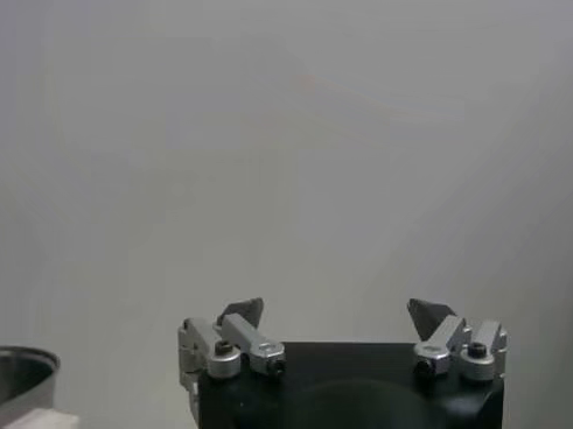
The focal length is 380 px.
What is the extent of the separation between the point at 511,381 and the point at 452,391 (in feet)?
1.77

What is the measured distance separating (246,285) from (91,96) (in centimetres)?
42.2

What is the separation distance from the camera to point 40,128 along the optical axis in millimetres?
699

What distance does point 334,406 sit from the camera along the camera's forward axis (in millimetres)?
123

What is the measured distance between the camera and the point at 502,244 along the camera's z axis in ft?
1.83

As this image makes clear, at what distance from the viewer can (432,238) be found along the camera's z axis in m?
0.58

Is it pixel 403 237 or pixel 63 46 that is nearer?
pixel 403 237

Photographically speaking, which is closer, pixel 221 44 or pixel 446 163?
pixel 446 163

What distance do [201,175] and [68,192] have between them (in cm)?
23.6

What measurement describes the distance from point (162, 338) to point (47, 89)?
1.564 ft

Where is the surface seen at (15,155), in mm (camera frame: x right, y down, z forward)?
(-469, -102, 703)

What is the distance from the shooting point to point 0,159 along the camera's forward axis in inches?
27.85

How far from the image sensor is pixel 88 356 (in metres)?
0.66

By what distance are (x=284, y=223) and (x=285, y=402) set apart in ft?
1.63

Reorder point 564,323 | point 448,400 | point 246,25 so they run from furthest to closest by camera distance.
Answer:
point 246,25, point 564,323, point 448,400

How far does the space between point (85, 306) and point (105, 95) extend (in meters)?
0.36

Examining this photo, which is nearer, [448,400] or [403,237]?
[448,400]

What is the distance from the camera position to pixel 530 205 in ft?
1.81

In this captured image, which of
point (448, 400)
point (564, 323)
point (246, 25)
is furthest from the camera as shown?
point (246, 25)

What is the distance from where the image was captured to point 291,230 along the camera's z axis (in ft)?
2.03

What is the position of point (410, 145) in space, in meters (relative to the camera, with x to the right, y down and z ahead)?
(0.195, -0.109, 0.586)

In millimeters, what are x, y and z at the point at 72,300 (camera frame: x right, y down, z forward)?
(-359, 145, 674)

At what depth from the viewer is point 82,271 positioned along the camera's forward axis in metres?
0.67
